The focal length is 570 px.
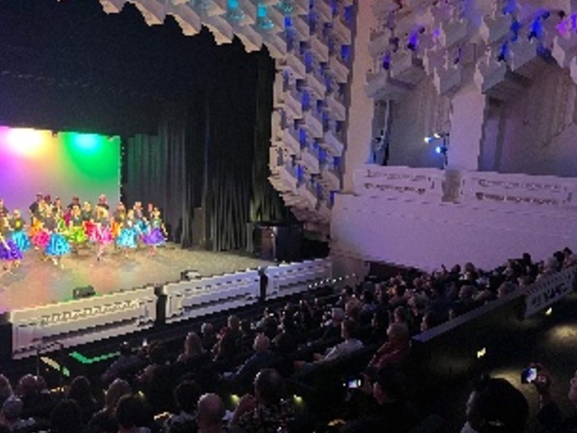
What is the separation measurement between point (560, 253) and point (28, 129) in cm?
1103

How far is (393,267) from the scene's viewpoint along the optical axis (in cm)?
1420

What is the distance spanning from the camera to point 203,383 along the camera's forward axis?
4.84 m

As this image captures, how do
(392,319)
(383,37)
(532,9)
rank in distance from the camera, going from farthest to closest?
(383,37), (532,9), (392,319)

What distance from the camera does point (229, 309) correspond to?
37.3ft

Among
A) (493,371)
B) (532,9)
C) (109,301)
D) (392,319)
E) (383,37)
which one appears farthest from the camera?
(383,37)

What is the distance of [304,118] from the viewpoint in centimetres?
1454

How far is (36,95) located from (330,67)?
697cm

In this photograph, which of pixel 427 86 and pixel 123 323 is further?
pixel 427 86

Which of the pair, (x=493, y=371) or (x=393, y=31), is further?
(x=393, y=31)

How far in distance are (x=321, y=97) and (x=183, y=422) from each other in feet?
38.0

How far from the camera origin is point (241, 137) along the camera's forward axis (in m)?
15.0

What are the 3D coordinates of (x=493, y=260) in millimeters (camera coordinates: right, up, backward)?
(4230, -898, -11730)

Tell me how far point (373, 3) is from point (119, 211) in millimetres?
7896

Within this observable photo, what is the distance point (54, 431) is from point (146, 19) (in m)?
9.24

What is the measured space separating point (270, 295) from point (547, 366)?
7816 mm

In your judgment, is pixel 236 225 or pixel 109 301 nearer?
pixel 109 301

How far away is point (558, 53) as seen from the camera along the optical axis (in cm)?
1092

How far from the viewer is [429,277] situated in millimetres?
9274

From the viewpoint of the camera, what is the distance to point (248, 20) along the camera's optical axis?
1271 centimetres

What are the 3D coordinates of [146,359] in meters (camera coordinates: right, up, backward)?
(-1.55, -1.56, -6.18)

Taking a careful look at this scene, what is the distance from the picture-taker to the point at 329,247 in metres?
14.9

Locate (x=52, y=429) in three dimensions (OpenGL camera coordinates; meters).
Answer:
(-1.67, -1.51, -4.01)
